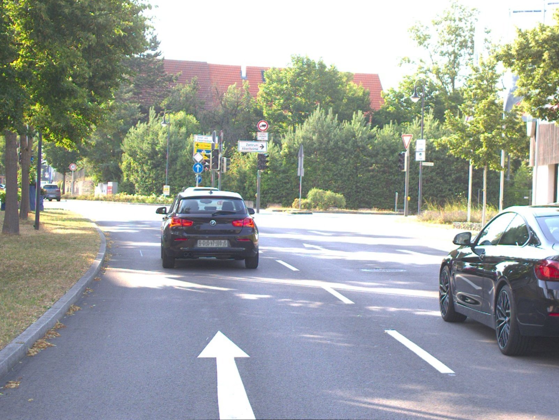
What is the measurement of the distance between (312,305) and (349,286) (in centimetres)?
317

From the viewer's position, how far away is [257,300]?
16140mm

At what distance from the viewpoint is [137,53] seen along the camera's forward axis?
2925 centimetres

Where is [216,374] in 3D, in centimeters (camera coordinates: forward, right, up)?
(989, -52, -135)

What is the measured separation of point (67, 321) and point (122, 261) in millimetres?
10577

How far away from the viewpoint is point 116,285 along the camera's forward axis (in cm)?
1825

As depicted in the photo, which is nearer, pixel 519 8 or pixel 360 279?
pixel 360 279

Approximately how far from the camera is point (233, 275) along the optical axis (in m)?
20.4

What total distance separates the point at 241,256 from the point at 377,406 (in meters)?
12.9

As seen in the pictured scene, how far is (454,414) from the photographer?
8.19 metres

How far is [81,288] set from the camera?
53.8 feet

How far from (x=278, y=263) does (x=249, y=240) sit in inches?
129

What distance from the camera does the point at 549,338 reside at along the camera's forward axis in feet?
34.3

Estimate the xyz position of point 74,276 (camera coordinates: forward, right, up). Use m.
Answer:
(17.77, -3.04, -0.98)

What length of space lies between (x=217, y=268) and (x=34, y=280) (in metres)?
5.62

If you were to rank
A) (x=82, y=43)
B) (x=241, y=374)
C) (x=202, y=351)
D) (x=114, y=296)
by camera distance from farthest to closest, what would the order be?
1. (x=82, y=43)
2. (x=114, y=296)
3. (x=202, y=351)
4. (x=241, y=374)

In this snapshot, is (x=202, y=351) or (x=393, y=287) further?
(x=393, y=287)

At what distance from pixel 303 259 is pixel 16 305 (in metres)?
12.0

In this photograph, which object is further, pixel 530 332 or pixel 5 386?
pixel 530 332

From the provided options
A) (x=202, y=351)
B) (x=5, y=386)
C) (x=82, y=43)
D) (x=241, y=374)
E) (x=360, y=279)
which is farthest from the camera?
(x=360, y=279)

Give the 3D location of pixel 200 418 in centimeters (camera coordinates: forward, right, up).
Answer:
(802, -53, -138)

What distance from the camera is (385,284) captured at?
1923 cm

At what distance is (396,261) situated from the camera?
25.4m
